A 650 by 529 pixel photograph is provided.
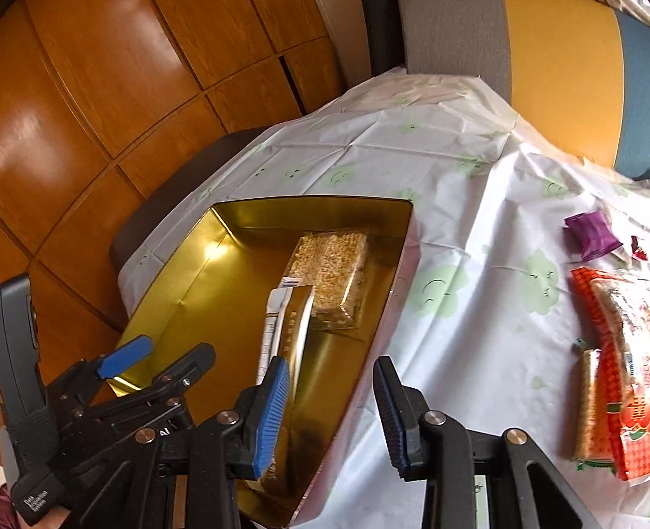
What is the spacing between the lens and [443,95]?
20.16 inches

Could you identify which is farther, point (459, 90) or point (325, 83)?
point (325, 83)

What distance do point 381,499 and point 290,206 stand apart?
30.0 cm

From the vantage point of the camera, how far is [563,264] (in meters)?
0.20

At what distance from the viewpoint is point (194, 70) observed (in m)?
0.73

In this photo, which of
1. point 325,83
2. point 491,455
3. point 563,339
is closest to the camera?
point 491,455

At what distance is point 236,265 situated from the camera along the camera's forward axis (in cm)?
34.9

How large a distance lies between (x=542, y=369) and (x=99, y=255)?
3.391 ft

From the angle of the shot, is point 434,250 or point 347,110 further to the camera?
point 347,110

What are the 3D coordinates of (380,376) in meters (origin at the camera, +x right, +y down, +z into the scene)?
(0.022, 0.044, 0.104)

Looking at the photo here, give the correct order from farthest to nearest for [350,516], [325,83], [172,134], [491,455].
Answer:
[325,83], [172,134], [350,516], [491,455]

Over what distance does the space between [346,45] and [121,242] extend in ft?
4.32

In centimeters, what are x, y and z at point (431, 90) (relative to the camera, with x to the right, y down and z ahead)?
(25.6, -43.2, 56.3)

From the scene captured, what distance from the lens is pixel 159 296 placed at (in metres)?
0.31

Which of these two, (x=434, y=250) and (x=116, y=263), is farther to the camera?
(x=116, y=263)

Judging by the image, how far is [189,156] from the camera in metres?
0.85

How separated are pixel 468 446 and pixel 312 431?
0.534 ft

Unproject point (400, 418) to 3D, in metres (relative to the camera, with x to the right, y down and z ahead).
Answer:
(0.024, 0.048, 0.077)

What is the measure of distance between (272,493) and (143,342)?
163mm

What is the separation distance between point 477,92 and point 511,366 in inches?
27.77

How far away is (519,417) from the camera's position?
14.4 cm

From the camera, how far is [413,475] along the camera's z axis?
2.36 inches

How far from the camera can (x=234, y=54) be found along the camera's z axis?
810 mm
